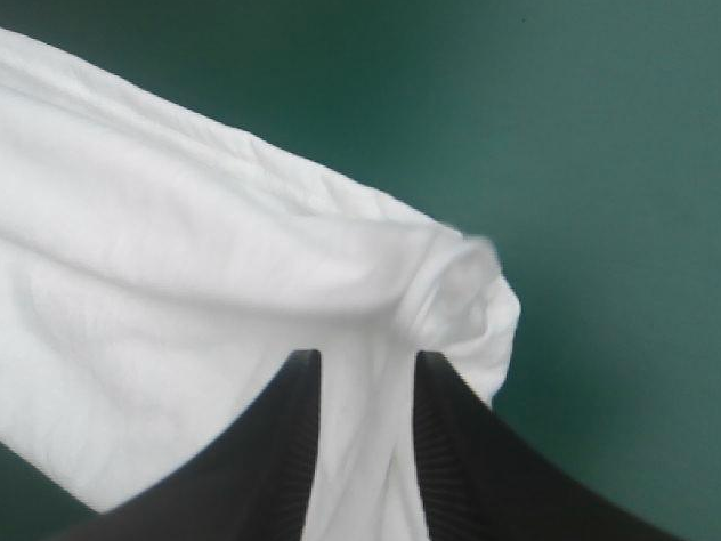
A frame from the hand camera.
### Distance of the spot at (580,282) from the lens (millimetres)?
About 197 millimetres from the camera.

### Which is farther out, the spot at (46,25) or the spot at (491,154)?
The spot at (46,25) is more distant.

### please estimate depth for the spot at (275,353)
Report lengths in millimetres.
219 millimetres or so.

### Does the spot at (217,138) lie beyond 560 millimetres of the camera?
No.

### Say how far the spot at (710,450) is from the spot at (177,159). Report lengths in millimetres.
Roughly 218 millimetres in a straight line.

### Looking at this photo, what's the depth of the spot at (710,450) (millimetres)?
It's 186 millimetres away.

